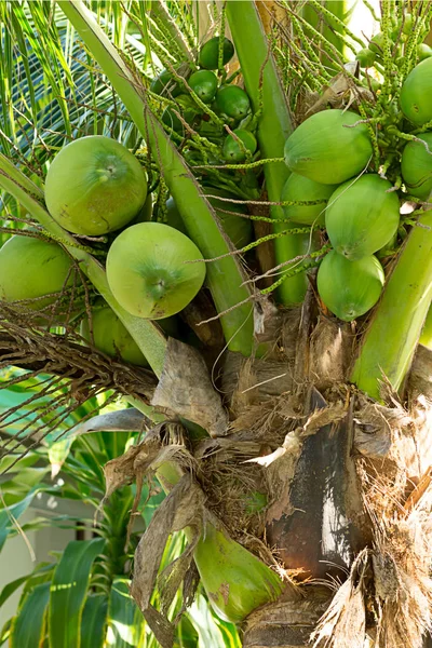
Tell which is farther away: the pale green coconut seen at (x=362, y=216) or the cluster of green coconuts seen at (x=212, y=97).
The cluster of green coconuts is more distant.

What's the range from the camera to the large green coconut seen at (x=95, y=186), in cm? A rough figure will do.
About 232 centimetres from the camera.

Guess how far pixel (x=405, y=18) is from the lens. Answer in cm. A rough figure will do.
Around 241 centimetres.

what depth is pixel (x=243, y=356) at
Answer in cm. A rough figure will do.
Looks like 247 centimetres.

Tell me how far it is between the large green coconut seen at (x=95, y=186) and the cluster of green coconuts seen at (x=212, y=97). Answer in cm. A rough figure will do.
Approximately 38 centimetres.

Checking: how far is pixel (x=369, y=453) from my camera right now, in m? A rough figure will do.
2.28 metres, roughly.

